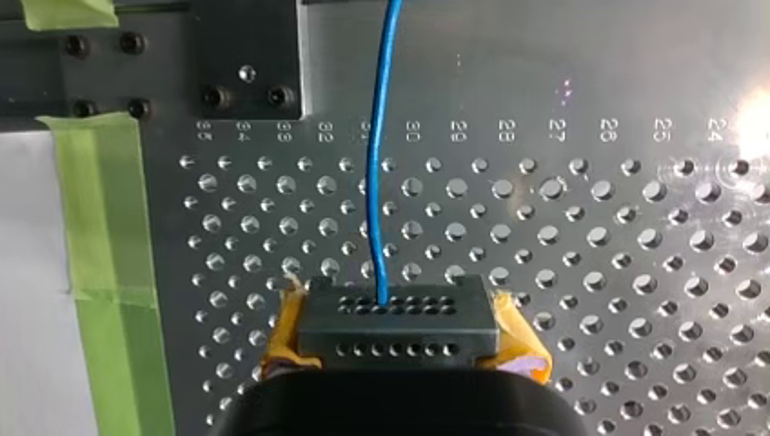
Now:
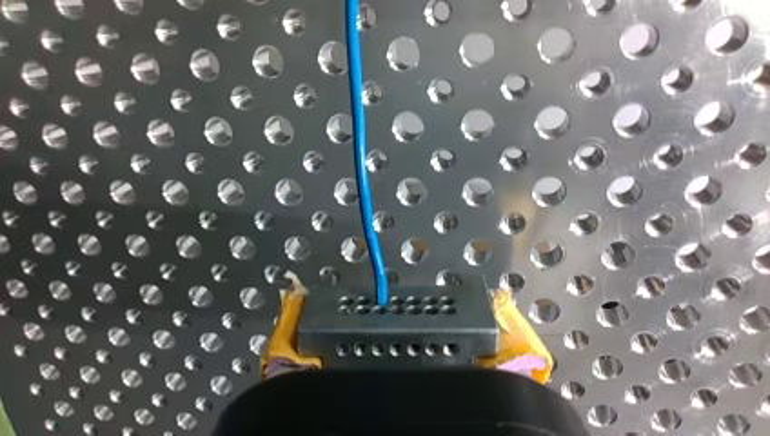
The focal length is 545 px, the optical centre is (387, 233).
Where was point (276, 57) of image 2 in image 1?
[461, 272]
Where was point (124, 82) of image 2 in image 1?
[353, 276]
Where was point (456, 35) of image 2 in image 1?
[581, 272]
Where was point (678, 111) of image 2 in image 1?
[719, 329]
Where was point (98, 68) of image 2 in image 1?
[337, 266]
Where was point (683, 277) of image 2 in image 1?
[722, 431]
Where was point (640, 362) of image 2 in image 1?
out of view
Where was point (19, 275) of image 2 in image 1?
[233, 395]
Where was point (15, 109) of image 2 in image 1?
[267, 285]
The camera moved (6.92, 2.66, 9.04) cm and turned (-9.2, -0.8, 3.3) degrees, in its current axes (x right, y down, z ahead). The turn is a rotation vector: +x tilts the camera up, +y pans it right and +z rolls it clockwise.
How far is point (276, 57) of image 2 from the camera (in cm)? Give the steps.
In image 1: (461, 272)
Lens distortion: small
Corrected for the turn = (461, 272) rotated by (9.2, 0.8, -3.3) degrees = (469, 180)
Parallax in x = 469 - 276 = 193 px
Pixels from centre = 469 - 387 = 82 px
Depth = (focal length × move right - pixels from centre × move ahead) / parallax = (545 × 6.92 - 82 × 9.04) / 193 = (3771.4 - 741.28) / 193 = 3030.12 / 193 = 15.7 cm
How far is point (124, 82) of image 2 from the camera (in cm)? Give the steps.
In image 1: (353, 276)
Lens distortion: small
Corrected for the turn = (353, 276) rotated by (9.2, 0.8, -3.3) degrees = (361, 190)
Parallax in x = 361 - 124 = 237 px
Pixels from centre = 361 - 387 = -26 px
Depth = (focal length × move right - pixels from centre × move ahead) / parallax = (545 × 6.92 - (-26) × 9.04) / 237 = (3771.4 - (-235.04)) / 237 = 4006.44 / 237 = 16.9 cm
